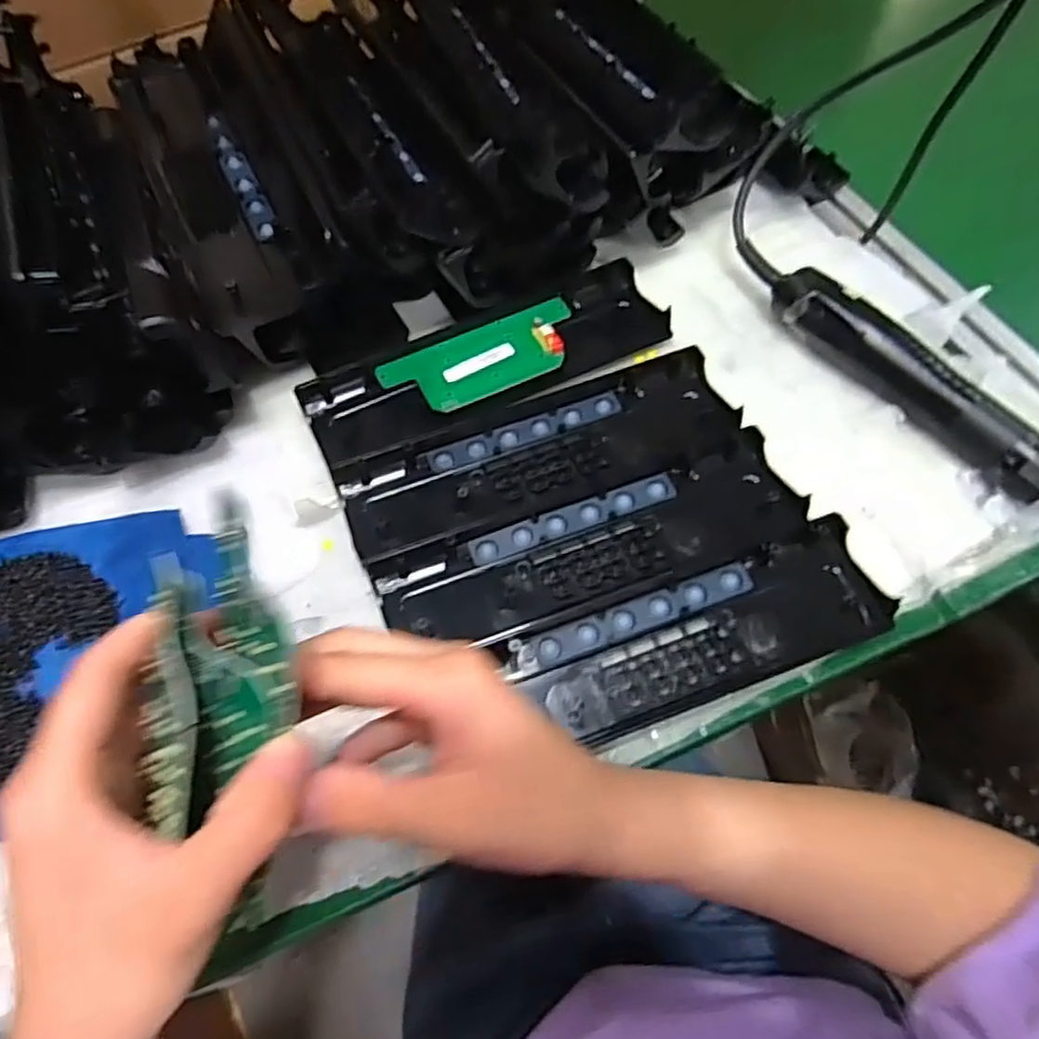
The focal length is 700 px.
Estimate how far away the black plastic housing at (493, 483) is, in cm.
43.4
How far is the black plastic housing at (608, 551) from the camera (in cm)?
40.2
